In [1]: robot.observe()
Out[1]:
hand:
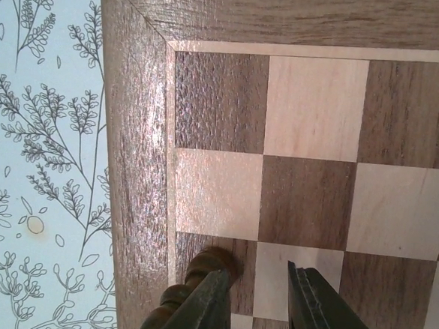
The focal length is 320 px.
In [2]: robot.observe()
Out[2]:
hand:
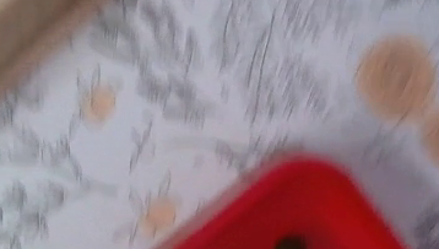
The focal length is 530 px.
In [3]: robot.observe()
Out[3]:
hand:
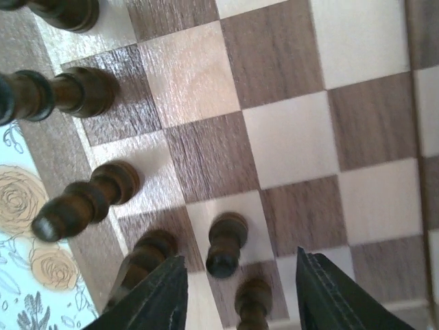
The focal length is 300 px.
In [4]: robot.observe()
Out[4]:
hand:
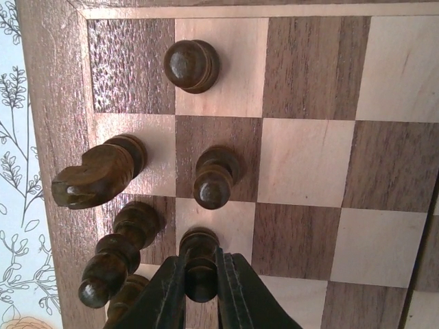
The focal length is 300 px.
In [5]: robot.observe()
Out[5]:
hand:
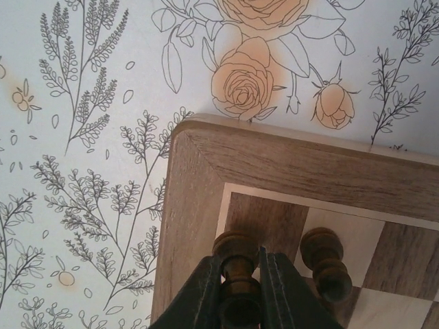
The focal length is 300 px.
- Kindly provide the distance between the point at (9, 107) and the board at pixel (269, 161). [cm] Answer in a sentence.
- The direct distance between the point at (9, 107) and the board at pixel (269, 161) works out to 12.1cm.
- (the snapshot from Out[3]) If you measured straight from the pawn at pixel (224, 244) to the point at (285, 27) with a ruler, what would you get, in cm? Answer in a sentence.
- The pawn at pixel (224, 244) and the point at (285, 27) are 7.6cm apart.
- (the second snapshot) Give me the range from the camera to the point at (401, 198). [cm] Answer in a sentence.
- From where the picture was taken, the point at (401, 198) is about 24.8cm away.
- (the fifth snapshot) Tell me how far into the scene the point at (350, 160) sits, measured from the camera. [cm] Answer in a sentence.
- The z-distance from the camera to the point at (350, 160) is 10.2cm.
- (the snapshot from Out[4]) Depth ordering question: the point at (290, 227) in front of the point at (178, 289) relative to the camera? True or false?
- false
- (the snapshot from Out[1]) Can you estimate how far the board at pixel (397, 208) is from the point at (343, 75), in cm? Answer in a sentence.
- From the point at (343, 75) to the board at pixel (397, 208) it is 4.5cm.
